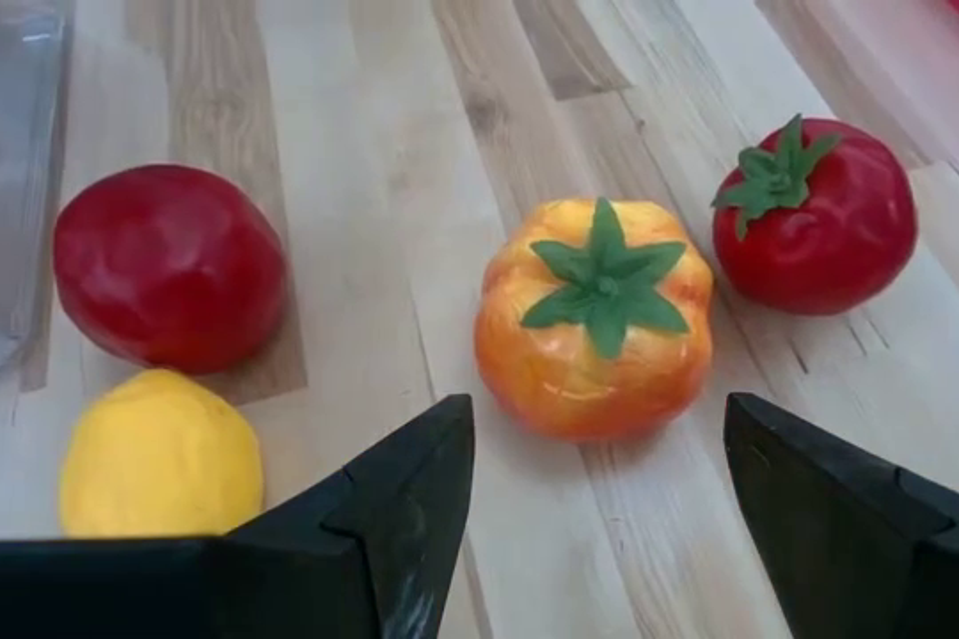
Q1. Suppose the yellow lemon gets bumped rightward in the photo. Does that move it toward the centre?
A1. yes

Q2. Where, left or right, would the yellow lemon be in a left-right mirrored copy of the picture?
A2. right

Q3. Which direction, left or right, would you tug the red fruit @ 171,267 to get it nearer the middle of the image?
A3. right

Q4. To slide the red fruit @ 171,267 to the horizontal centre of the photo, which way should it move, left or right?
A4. right

